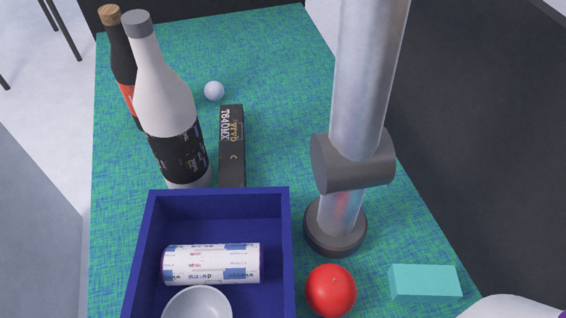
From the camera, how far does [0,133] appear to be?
1013 millimetres

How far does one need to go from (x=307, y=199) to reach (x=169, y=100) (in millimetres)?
273

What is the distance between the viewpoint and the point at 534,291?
62.3 cm

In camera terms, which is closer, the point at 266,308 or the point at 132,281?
the point at 132,281

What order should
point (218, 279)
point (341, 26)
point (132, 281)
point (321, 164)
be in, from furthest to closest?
1. point (218, 279)
2. point (132, 281)
3. point (321, 164)
4. point (341, 26)

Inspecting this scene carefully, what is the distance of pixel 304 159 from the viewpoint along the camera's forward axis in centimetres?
65.6

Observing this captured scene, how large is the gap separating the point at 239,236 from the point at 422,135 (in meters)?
0.510

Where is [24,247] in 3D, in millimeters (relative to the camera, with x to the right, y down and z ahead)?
(-705, 242, 1003)

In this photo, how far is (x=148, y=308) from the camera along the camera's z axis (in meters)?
0.480

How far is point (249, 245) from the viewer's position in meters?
0.499

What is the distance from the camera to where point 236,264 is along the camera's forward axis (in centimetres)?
48.0

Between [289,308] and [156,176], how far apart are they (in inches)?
13.18

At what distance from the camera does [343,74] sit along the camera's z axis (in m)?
0.329

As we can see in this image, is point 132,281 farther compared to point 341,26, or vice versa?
point 132,281

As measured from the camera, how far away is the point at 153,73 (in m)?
0.432

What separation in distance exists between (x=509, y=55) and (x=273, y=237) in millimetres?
457

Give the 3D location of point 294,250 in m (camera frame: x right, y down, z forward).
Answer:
(0.017, 0.136, 0.549)

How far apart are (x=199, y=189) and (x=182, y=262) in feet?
0.338

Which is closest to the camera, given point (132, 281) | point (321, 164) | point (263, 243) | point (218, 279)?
point (321, 164)

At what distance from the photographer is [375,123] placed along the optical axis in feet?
1.181

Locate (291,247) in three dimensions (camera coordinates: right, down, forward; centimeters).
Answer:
(1.1, 11.4, 47.2)

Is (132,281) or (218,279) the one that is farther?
(218,279)

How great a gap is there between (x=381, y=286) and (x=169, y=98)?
14.98 inches
